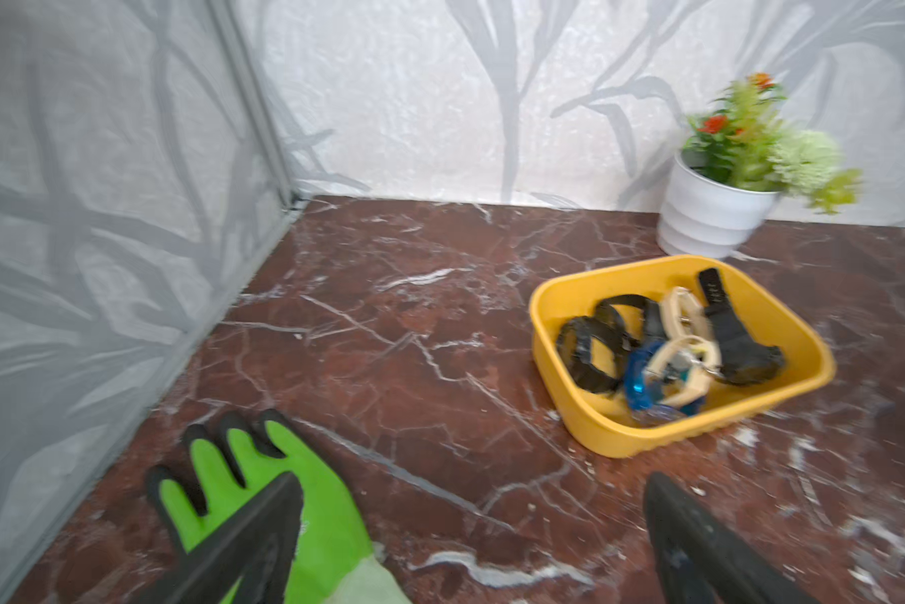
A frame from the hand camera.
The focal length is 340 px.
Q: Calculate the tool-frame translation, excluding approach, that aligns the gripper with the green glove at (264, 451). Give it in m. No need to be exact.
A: 0.17 m to the left, then 0.13 m down
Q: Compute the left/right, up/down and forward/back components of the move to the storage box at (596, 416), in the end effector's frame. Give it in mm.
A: 87 mm to the right, then 93 mm down, then 120 mm forward
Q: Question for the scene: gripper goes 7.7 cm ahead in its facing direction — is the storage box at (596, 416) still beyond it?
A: yep
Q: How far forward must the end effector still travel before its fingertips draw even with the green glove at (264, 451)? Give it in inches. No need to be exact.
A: approx. 5 in
